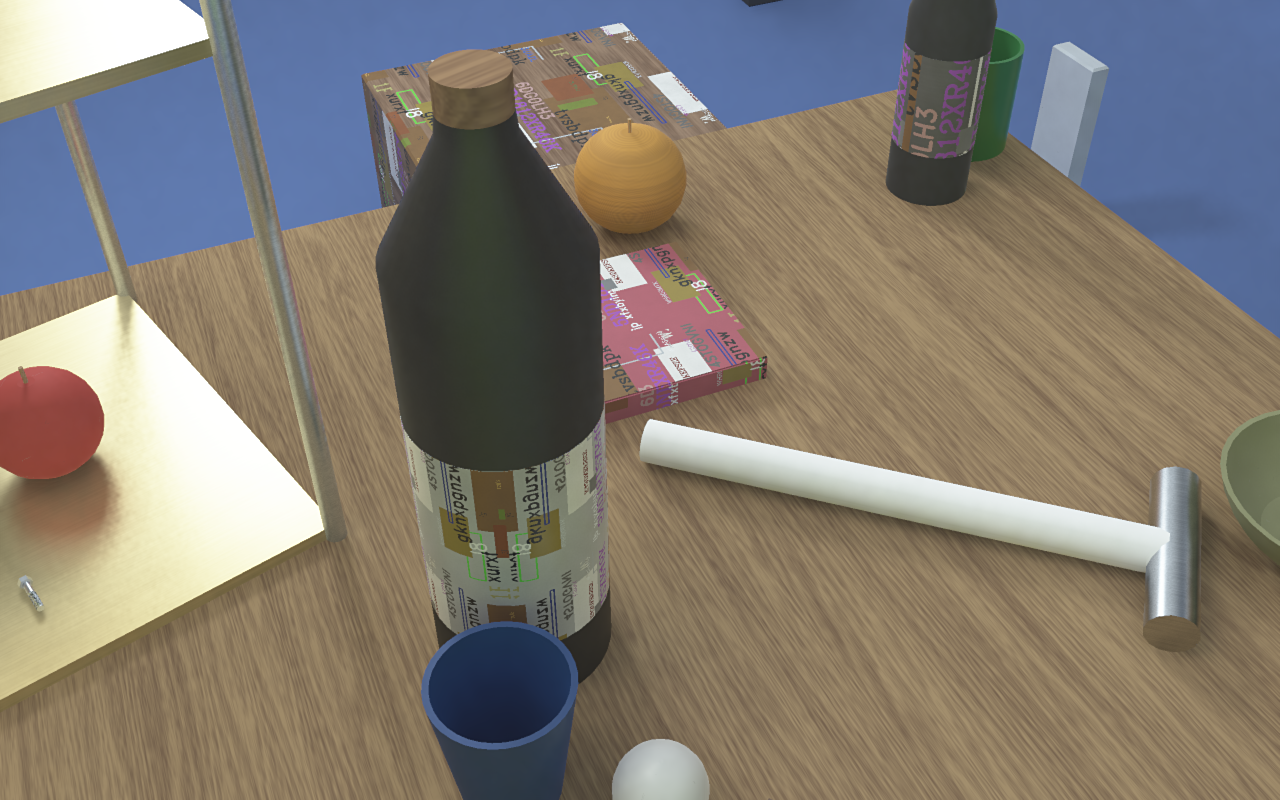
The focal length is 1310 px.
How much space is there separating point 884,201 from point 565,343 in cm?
52.6

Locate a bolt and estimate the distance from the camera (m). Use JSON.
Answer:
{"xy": [28, 587], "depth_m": 0.676}

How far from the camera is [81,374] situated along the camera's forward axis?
2.672 feet

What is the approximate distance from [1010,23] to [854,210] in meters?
2.512

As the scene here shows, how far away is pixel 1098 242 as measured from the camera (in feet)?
3.056

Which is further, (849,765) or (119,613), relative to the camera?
(119,613)

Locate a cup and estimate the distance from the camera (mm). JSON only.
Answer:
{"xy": [503, 705], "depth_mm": 601}

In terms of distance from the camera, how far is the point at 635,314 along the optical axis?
84.2 centimetres

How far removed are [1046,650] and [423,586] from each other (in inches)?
12.62

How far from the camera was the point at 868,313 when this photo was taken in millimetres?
870

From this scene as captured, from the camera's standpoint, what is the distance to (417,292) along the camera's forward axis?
0.488 metres

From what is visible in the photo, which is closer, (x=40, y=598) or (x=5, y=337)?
(x=40, y=598)

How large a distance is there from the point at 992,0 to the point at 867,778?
0.540 meters

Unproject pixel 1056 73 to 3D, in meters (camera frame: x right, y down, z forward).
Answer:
(0.746, -0.585, 2.354)

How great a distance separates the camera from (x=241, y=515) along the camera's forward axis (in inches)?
28.41

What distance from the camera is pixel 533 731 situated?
0.607 m

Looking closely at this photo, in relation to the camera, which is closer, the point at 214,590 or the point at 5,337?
the point at 214,590

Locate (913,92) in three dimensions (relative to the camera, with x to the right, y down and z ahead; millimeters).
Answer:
(192, -215, 921)

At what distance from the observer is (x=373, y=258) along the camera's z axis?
3.023ft
